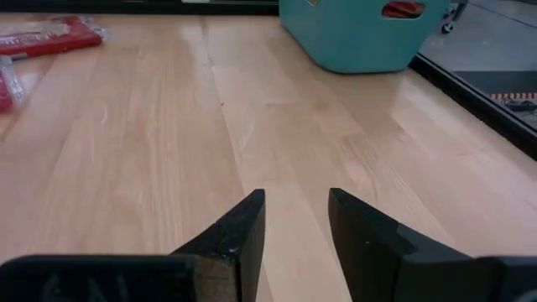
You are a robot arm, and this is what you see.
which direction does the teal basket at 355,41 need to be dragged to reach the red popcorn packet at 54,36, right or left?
left
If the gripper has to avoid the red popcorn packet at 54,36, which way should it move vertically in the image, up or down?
down
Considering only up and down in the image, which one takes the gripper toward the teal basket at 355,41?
up
